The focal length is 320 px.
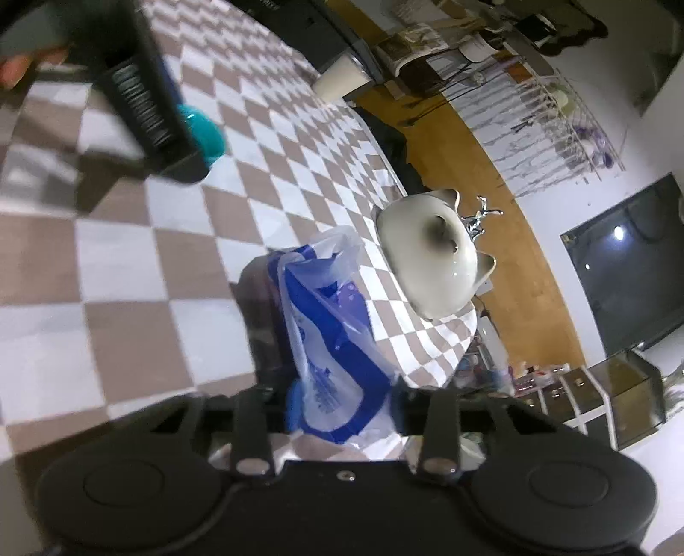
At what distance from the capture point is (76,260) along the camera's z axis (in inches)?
3.59

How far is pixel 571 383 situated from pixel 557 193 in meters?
0.806

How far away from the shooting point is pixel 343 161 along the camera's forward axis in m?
0.442

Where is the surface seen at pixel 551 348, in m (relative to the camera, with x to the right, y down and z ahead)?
(0.877, 0.223, 1.162)

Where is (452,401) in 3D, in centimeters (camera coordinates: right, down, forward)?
(3.0, 3.0, 8.4)

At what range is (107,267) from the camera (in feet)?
0.340

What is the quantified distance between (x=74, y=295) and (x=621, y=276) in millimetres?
1638

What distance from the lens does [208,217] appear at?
169 mm

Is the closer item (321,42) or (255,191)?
(255,191)

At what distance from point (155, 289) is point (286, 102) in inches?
14.28

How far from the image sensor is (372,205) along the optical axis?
45.4cm

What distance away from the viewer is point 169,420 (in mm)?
73

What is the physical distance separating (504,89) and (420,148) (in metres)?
0.537

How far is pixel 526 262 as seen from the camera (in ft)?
3.931

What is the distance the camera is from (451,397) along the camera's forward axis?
0.284 ft

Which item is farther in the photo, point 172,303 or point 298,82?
point 298,82

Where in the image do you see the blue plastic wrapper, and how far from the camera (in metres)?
(331, 338), 0.127 metres

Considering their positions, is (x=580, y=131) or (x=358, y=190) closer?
(x=358, y=190)
